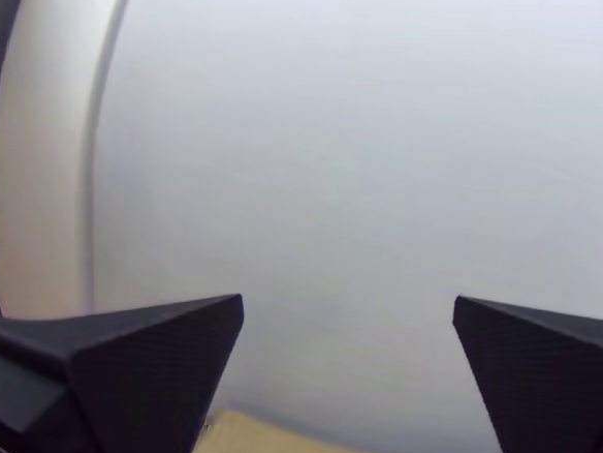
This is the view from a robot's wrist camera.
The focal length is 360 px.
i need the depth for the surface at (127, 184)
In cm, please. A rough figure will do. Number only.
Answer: 65
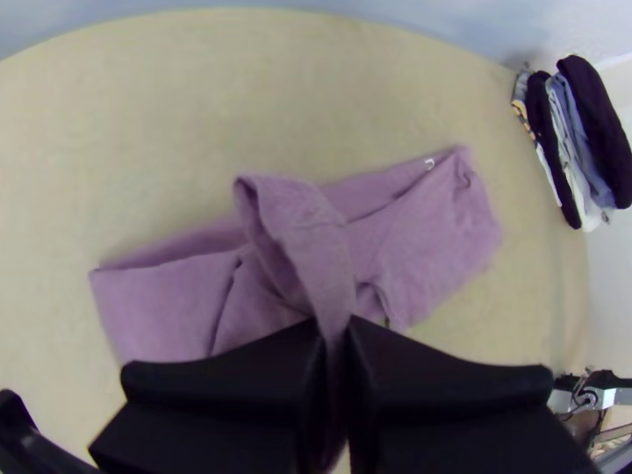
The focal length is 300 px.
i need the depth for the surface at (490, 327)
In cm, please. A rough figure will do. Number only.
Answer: 34
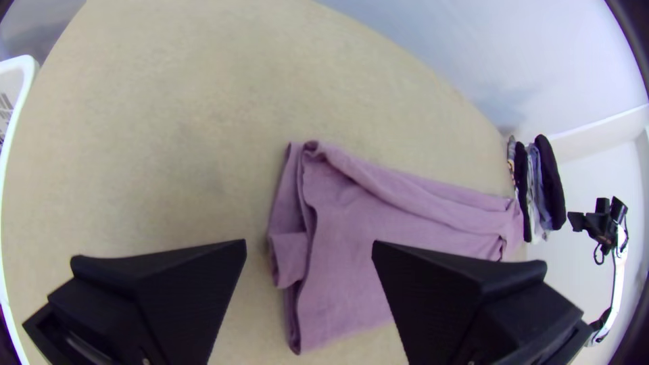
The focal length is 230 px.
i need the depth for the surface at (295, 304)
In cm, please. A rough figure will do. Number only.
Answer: 15
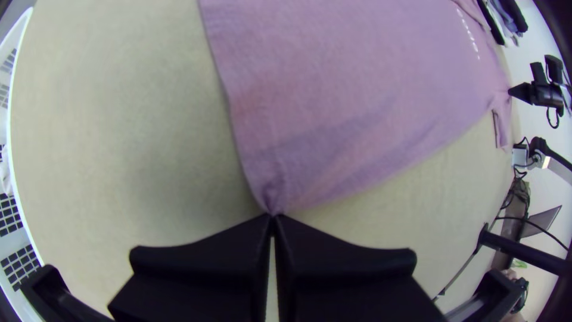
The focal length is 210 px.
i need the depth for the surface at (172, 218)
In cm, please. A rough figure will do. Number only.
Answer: 11
